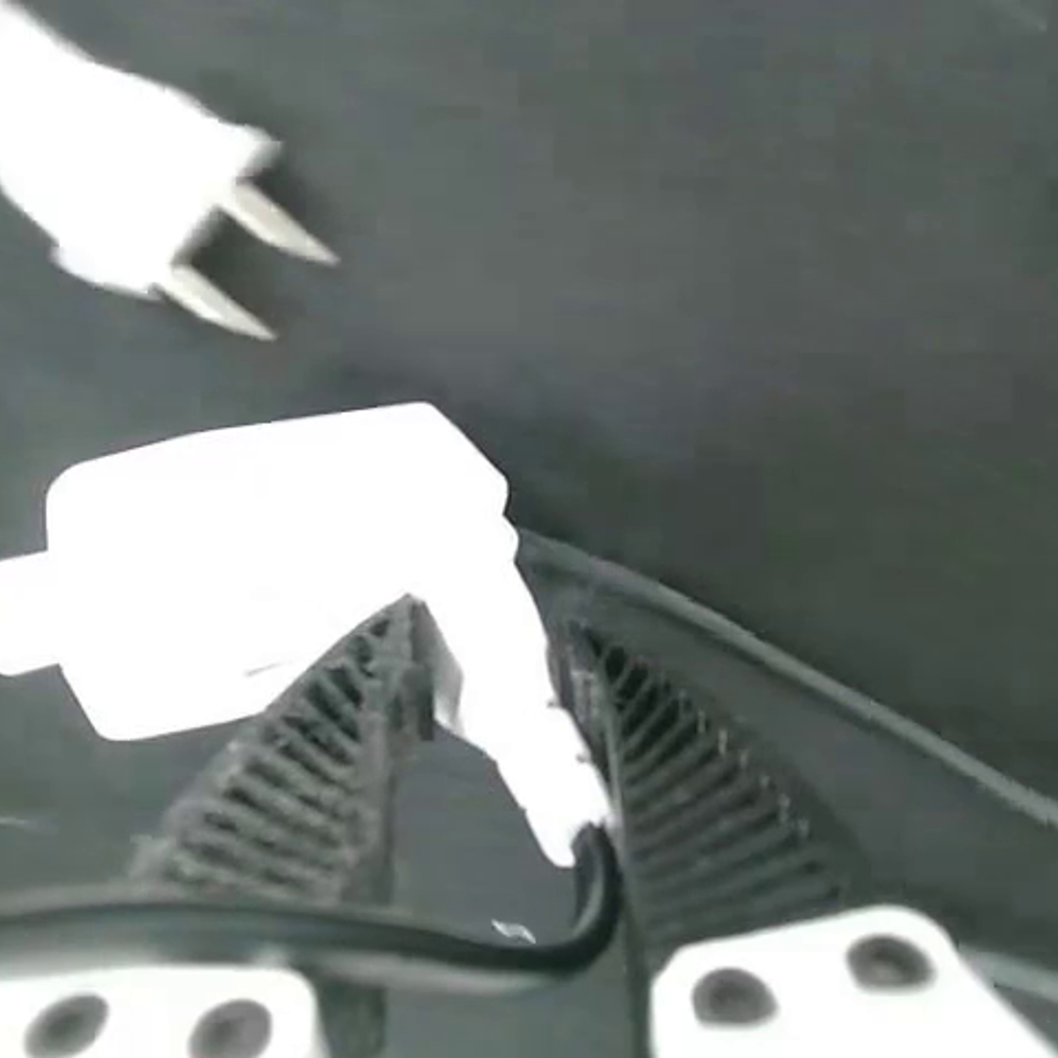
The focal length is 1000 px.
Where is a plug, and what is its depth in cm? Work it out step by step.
Position in the image: (111, 159)
Opposite edges: (53, 244), (137, 77)
Apparent size = √((137 - 53)² + (244 - 77)²) = 187 px
Real size ≈ 2.2 cm
Depth = focal length × real size / apparent size = 1000 × 2.2 / 187 = 11.8 cm
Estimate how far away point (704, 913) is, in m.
0.09
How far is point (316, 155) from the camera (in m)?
0.12
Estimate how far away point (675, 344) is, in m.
0.13
